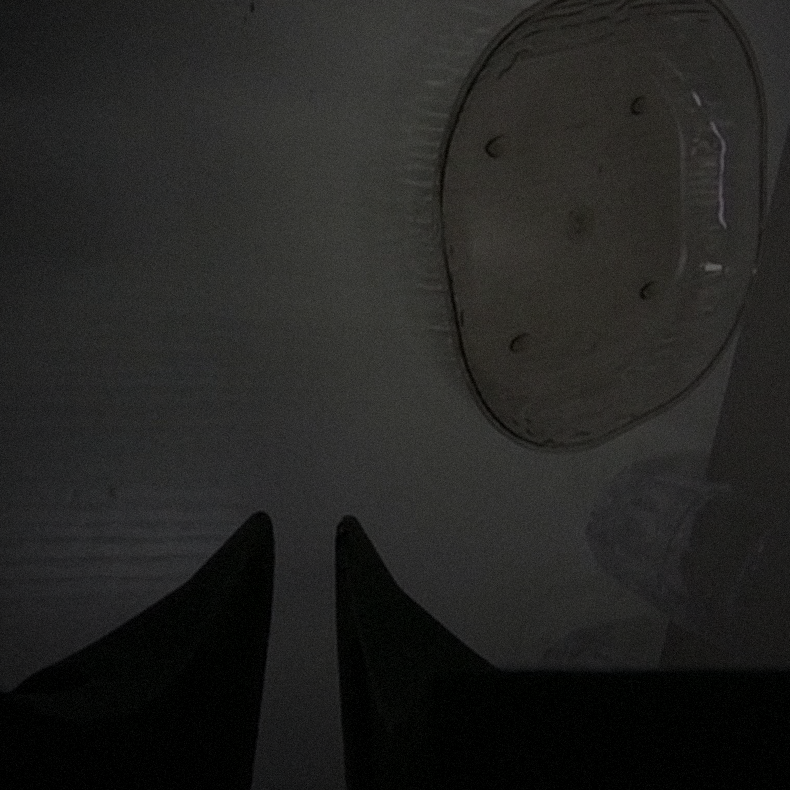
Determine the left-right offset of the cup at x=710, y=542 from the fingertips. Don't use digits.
Fourteen centimetres right.
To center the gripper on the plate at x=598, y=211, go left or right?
Right.
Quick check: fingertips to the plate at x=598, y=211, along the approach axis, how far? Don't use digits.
Sixteen centimetres.
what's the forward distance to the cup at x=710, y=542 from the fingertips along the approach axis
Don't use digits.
Seven centimetres.
